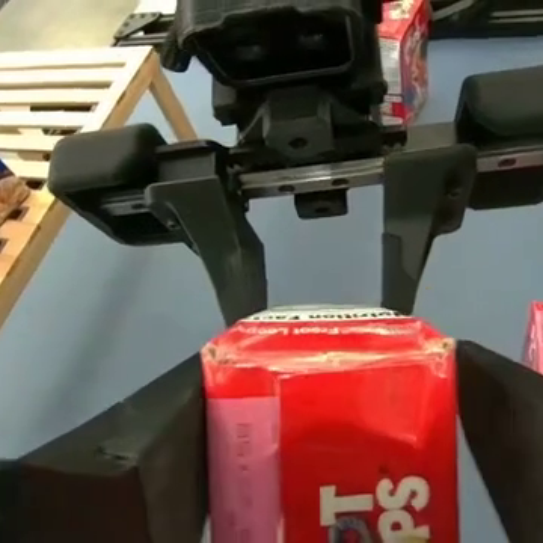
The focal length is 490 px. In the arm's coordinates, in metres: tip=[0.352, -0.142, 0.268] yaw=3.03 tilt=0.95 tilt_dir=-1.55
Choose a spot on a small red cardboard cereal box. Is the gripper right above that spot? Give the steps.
Small red cardboard cereal box: pixel (331, 377)
Going straight down, the gripper lands at: (345, 361)
Offset right in the picture ~ 0.000 m
Offset up in the picture ~ -0.016 m
Picture right, in the arm's axes = (cos(yaw), sin(yaw)) = (cos(3.03), sin(3.03)) = (-0.994, 0.111)
Picture up, in the arm's axes = (-sin(yaw), cos(yaw)) = (-0.111, -0.994)
Move = offset right * picture right + offset up * picture up = 0.000 * (-0.994, 0.111) + (-0.016) * (-0.111, -0.994) = (0.002, 0.016) m
New position = tip + move = (0.352, -0.142) + (0.002, 0.016) = (0.354, -0.126) m
Distance to move = sqrt(0.002**2 + 0.016**2) = 0.016 m
Lined up (within 0.02 m)? 0.016 < 0.02, so yes
